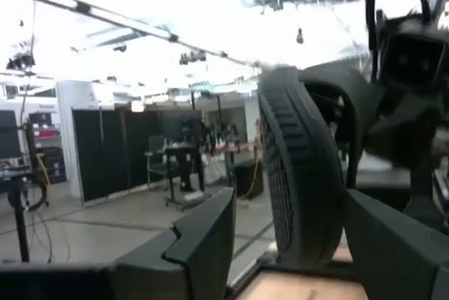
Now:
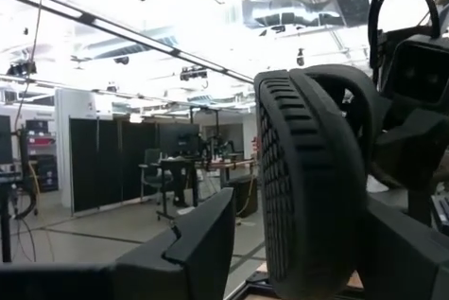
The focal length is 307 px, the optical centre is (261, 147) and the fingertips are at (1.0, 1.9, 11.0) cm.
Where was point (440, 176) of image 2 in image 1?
[440, 153]
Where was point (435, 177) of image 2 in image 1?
[434, 154]
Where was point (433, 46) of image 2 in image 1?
[422, 37]
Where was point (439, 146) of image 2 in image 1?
[428, 130]
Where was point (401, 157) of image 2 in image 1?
[395, 141]
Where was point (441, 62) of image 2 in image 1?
[431, 50]
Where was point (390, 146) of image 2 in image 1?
[381, 134]
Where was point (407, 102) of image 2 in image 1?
[401, 89]
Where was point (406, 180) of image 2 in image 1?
[403, 161]
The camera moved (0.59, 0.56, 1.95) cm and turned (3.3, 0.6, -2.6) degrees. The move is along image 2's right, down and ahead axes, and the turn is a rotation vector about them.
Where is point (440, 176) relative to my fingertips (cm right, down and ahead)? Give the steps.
In image 1: (440, 153)
Lens distortion: small
Without the rotation = (440, 153) rotated by (-3.3, -0.6, 2.6) degrees = (435, 179)
Disparity in x = 435 − 440 = -5 px, too small to triangulate
Estimated depth ≈ 21.5 cm
Right of the camera ≈ 12.7 cm
Down from the camera ≈ 2.0 cm
From the fingertips = (right, down, depth) − fingertips = (12.7, 2.0, 21.5) − (1.0, 1.9, 11.0) = (11.7, 0.1, 10.5) cm
Would the fingertips close on that exact spot? no
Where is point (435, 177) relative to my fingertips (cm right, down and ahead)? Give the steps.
In image 1: (434, 154)
Lens distortion: small
Without the rotation = (434, 154) rotated by (-3.3, -0.6, 2.6) degrees = (430, 179)
Disparity in x = 430 − 435 = -5 px, too small to triangulate
Estimated depth ≈ 21.2 cm
Right of the camera = (x − centre x) × depth / focal length = (435 − 261) × 21.2 / 307 = 12.0 cm
Down from the camera = (y − centre y) × depth / focal length = (177 − 147) × 21.2 / 307 = 2.1 cm
From the fingertips = (right, down, depth) − fingertips = (12.0, 2.1, 21.2) − (1.0, 1.9, 11.0) = (11.0, 0.2, 10.2) cm
Would the fingertips close on that exact spot? no
